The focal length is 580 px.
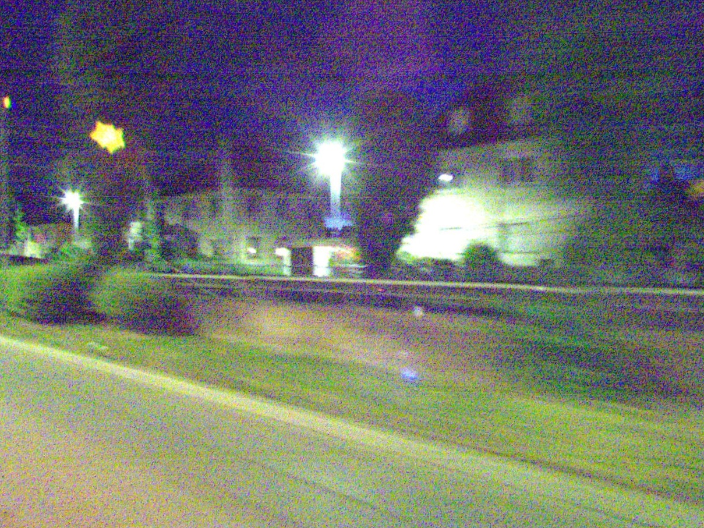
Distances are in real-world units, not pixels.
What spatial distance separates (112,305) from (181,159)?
13688 mm

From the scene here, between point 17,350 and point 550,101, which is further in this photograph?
point 17,350

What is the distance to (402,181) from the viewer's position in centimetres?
1729

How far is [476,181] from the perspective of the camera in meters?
27.0

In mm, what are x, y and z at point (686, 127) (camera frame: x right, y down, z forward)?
(3143, -1249, 5375)

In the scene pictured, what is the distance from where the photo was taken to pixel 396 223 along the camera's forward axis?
17533mm

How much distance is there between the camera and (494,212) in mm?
26338

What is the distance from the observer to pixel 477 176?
1061 inches

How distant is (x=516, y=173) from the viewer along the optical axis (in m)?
25.9

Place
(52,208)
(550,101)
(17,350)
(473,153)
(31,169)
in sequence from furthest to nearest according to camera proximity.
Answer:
(52,208) > (473,153) > (31,169) > (17,350) > (550,101)

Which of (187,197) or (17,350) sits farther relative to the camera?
(187,197)

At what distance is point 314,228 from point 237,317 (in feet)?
116

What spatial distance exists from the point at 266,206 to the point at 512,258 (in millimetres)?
20338

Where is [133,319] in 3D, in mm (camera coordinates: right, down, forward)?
(-3584, 885, 9653)

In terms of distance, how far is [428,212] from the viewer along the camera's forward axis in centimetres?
1788

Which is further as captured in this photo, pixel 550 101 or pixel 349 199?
pixel 349 199

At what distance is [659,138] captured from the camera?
204 inches

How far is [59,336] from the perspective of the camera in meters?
9.98

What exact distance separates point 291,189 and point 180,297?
33.4m

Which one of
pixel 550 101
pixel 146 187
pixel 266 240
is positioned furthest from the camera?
pixel 266 240

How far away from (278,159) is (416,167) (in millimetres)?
28415

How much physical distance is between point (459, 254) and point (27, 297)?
65.8 feet

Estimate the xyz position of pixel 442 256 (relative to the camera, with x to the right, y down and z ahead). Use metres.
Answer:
(4.46, -0.36, 28.39)
